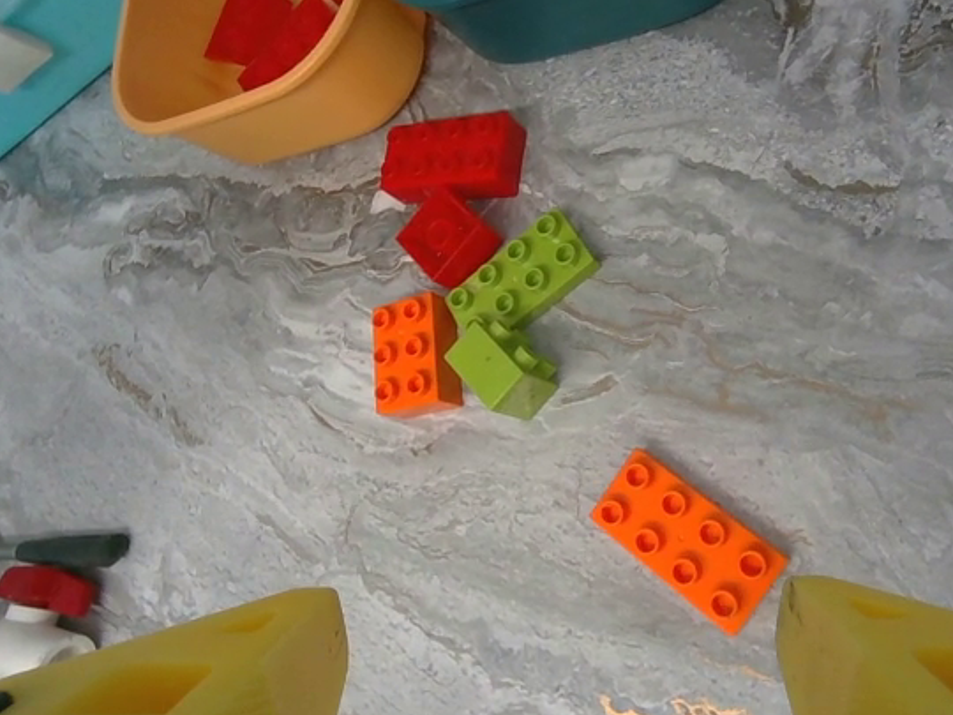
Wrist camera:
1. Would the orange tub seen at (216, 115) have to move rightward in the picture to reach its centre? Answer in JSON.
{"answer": "yes"}
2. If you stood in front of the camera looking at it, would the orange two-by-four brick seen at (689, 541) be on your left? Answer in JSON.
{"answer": "yes"}
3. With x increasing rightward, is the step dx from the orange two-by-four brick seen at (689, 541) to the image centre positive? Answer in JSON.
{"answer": "no"}
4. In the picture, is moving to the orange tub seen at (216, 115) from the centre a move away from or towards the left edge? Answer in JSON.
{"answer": "towards"}
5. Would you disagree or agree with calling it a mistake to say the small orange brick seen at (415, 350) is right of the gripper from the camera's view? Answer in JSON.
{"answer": "agree"}
